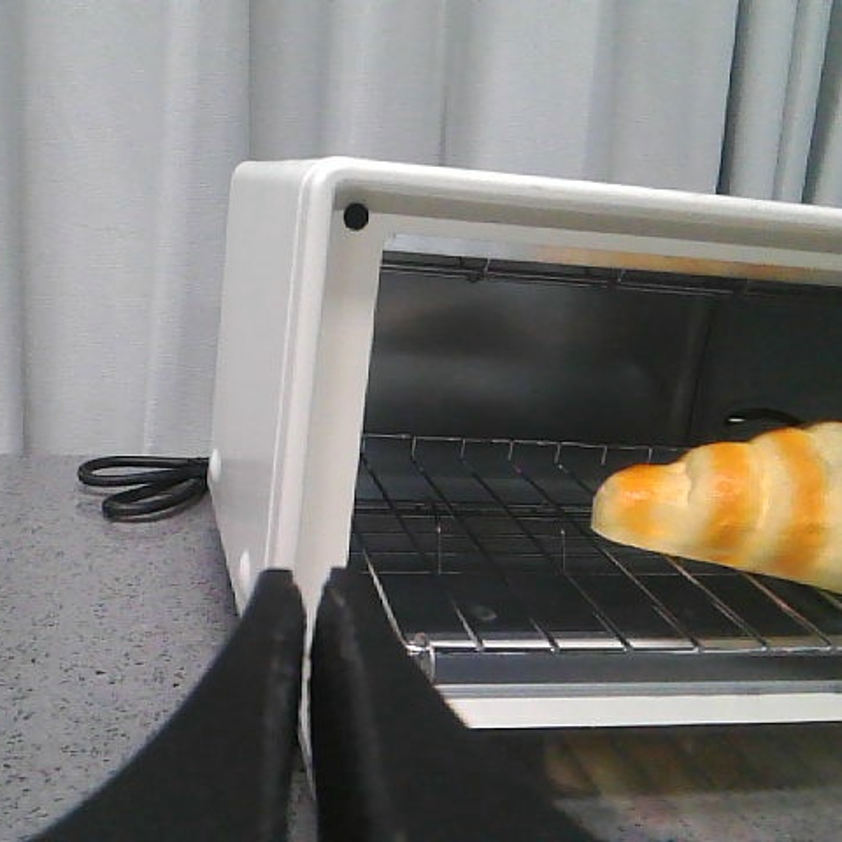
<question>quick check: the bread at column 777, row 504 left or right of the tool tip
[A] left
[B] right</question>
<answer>[B] right</answer>
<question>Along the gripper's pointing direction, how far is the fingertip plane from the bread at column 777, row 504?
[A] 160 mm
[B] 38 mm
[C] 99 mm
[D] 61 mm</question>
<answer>[A] 160 mm</answer>
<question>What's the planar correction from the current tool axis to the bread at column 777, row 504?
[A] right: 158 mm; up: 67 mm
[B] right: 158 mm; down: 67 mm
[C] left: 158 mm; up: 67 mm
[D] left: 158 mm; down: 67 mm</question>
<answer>[B] right: 158 mm; down: 67 mm</answer>
